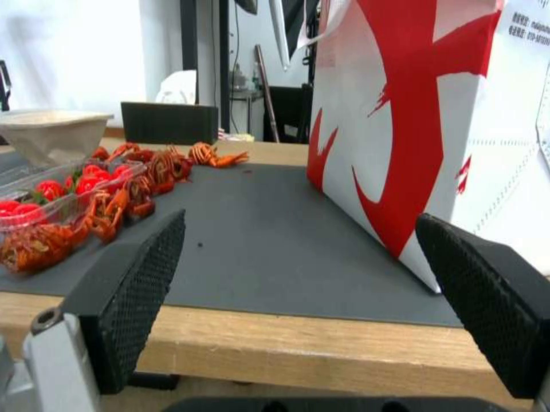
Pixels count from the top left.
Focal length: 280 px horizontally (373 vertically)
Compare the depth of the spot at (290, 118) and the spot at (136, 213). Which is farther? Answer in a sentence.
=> As for the spot at (290, 118) and the spot at (136, 213), the farther away is the spot at (290, 118).
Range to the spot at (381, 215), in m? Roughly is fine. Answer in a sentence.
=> Seen from the camera, the spot at (381, 215) lies at a depth of 0.29 m.
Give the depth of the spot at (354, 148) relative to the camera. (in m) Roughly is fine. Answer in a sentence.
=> The image puts the spot at (354, 148) at a depth of 0.33 m.
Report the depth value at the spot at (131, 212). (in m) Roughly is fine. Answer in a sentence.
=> From where the picture was taken, the spot at (131, 212) is about 0.32 m away.
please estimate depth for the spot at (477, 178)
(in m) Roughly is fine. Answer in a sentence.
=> The spot at (477, 178) sits 0.21 m from the camera.
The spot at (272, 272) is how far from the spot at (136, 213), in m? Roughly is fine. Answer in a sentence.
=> The direct distance between the spot at (136, 213) and the spot at (272, 272) works out to 0.18 m.
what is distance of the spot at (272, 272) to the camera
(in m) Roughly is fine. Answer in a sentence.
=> Along the camera's viewing axis, the spot at (272, 272) is 0.25 m out.
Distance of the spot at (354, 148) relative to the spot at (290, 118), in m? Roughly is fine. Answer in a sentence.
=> As the crow flies, the spot at (290, 118) to the spot at (354, 148) is 2.59 m.
